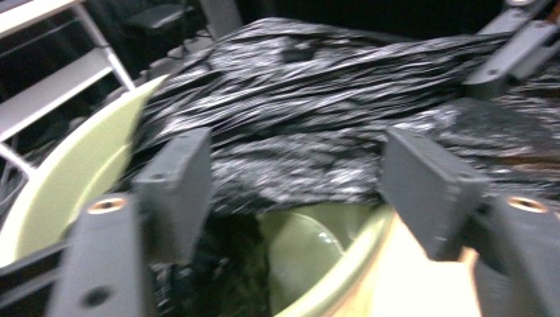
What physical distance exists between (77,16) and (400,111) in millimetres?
2023

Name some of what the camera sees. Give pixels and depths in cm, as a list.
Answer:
- bin (85, 164): 20.2 cm

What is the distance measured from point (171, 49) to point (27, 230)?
232.7 cm

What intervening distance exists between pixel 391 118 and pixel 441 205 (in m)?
0.094

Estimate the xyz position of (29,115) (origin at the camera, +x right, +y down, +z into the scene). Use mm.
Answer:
(-1318, -228, 1496)

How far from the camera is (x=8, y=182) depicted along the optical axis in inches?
61.08

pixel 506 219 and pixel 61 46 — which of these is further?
pixel 61 46

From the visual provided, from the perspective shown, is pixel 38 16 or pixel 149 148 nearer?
pixel 149 148

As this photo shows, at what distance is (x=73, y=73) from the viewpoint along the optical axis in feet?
5.469

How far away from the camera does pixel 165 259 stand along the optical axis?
3.03 inches

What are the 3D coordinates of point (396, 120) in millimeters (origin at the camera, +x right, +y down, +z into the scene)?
(66, -22, 163)

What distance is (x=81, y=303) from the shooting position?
4.5cm

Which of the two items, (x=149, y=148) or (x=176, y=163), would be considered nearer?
(x=176, y=163)

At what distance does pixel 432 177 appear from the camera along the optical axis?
80 mm

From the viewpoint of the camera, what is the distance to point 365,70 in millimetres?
176

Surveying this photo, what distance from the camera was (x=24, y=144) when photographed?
65.25 inches

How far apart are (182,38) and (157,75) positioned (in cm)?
32.6

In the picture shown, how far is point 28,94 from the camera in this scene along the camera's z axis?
152.5cm
